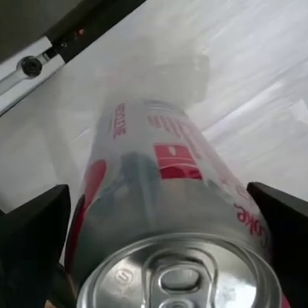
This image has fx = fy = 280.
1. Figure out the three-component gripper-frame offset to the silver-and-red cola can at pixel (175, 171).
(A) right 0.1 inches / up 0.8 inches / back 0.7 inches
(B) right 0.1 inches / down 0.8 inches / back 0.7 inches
A
